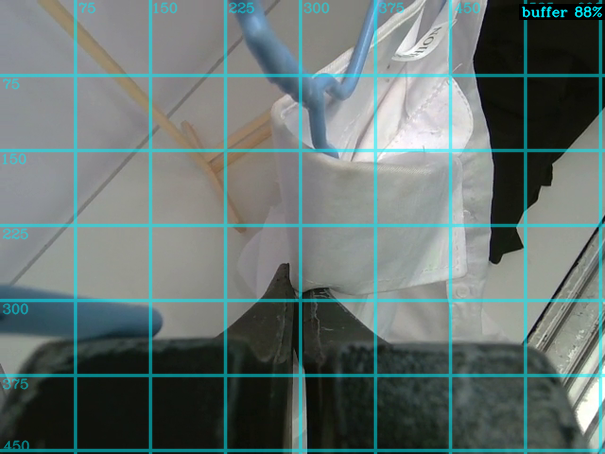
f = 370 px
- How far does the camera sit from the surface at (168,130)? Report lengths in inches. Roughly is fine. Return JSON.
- {"value_in": 20}
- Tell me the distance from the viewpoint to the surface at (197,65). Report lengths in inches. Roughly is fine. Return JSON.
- {"value_in": 30}
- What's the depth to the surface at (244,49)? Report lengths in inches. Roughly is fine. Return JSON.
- {"value_in": 30}
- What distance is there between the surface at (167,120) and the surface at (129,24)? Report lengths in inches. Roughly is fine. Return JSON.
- {"value_in": 10}
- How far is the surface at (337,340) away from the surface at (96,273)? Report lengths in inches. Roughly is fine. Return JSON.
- {"value_in": 26}
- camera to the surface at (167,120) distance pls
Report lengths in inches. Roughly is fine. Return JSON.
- {"value_in": 20}
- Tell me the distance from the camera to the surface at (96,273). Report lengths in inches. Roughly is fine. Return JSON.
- {"value_in": 24}
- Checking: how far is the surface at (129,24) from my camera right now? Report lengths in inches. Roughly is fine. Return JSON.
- {"value_in": 25}
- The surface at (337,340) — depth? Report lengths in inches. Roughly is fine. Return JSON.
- {"value_in": 3}
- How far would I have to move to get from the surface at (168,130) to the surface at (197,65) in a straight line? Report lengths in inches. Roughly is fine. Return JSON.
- {"value_in": 12}
